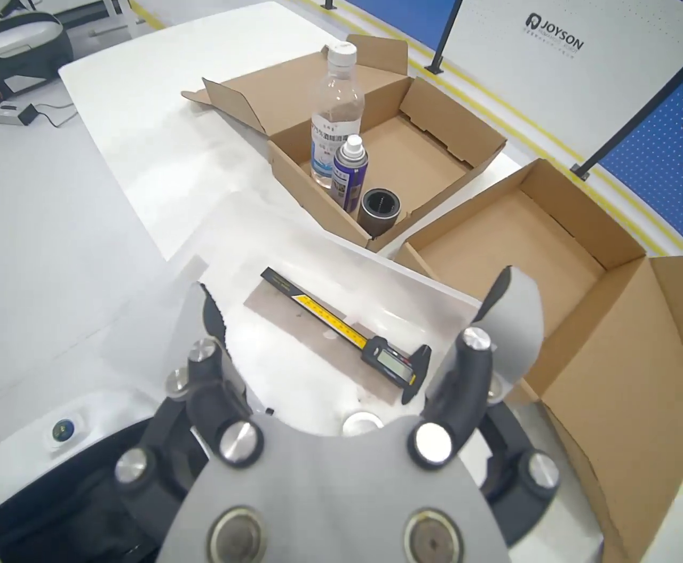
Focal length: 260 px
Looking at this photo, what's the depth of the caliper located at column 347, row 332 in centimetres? 30.6 centimetres
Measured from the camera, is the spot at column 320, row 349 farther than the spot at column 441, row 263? no
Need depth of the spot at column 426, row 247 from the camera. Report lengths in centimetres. 38.0 centimetres
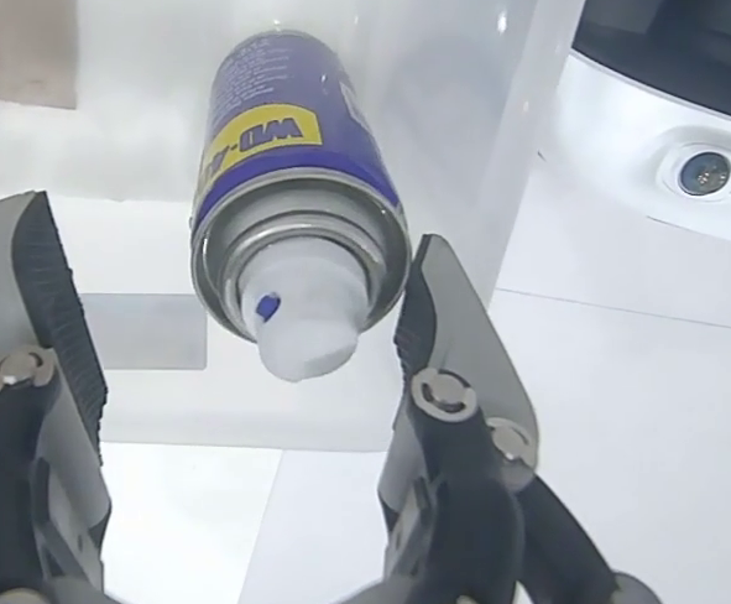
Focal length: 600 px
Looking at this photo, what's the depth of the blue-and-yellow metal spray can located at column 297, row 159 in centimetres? 11.2 centimetres
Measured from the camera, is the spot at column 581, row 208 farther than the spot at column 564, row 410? no
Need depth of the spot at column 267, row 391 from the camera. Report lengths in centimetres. 14.6 centimetres
